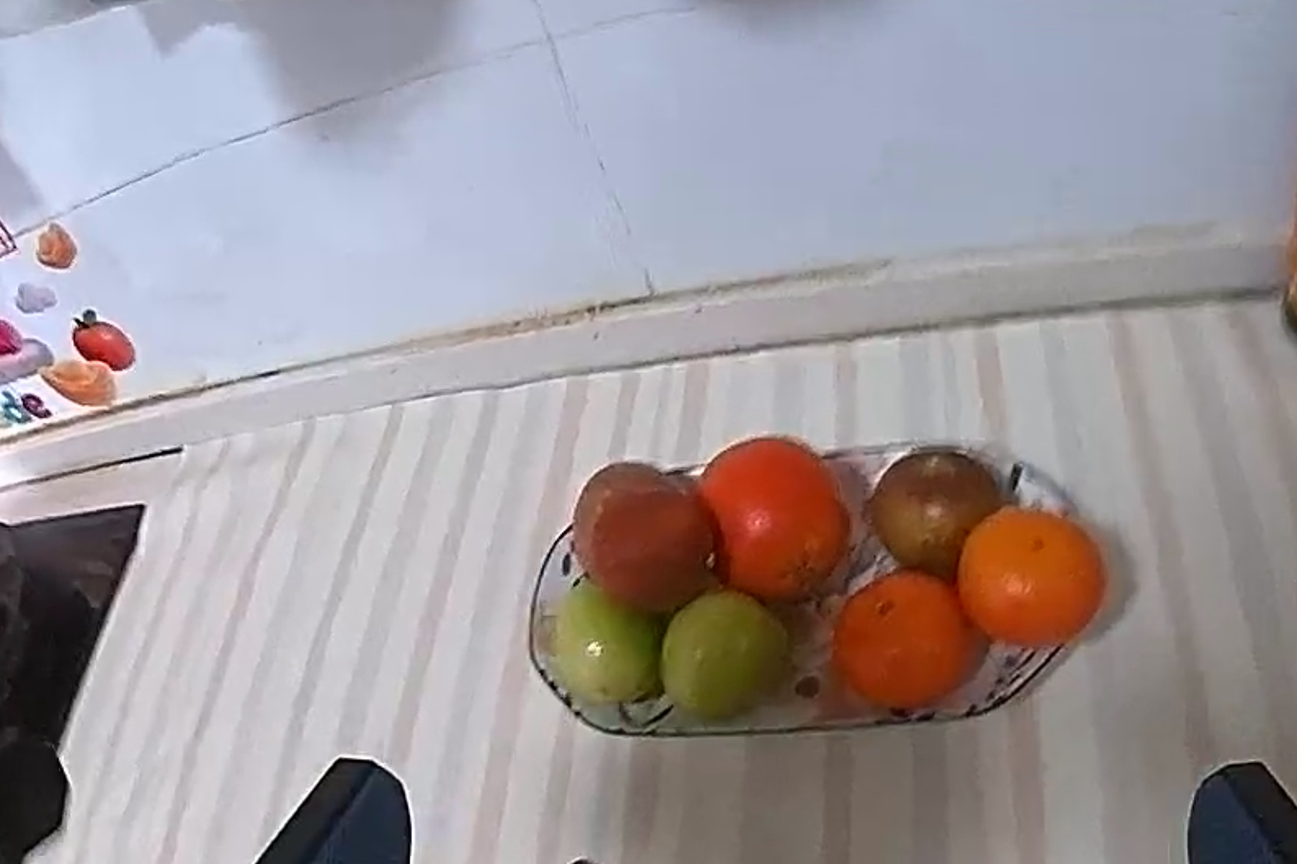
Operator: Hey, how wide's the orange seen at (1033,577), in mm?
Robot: 62 millimeters
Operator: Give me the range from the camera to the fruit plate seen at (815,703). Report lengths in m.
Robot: 0.459 meters
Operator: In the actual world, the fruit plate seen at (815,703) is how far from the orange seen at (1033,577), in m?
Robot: 0.120 meters
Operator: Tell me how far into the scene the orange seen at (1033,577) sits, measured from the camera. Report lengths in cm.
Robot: 40.6 centimeters
